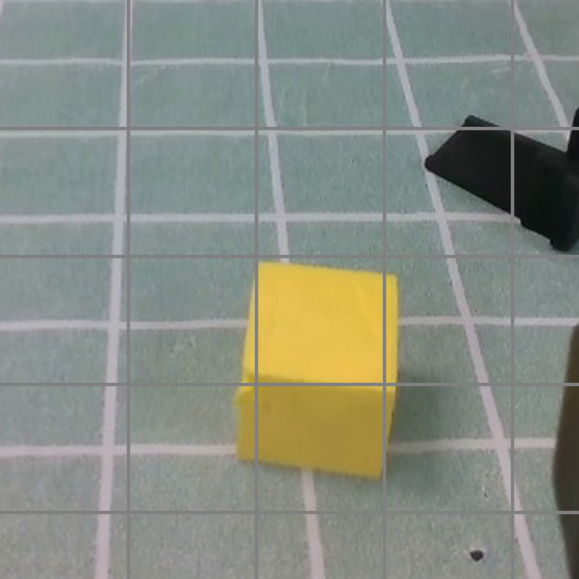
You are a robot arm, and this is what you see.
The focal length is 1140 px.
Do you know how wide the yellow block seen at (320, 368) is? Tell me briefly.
Around 1.4 in across.
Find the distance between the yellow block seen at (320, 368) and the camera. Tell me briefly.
Looks like 10.0 in.
